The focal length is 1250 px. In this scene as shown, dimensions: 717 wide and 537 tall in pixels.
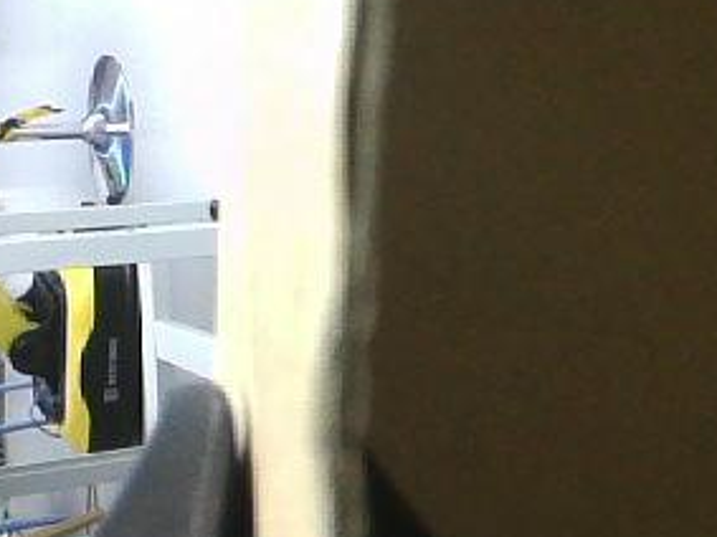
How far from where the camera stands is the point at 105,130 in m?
5.284

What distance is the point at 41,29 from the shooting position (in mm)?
5575

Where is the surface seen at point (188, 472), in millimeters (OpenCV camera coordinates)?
(-13, 16, 98)

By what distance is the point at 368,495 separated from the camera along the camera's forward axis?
0.096m

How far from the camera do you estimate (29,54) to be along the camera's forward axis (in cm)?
570.1

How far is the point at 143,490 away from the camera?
96 mm

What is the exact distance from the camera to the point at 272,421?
0.107 meters

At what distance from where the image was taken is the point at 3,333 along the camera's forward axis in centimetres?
562.3

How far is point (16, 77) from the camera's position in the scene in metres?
5.812

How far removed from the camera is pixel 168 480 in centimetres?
9.7
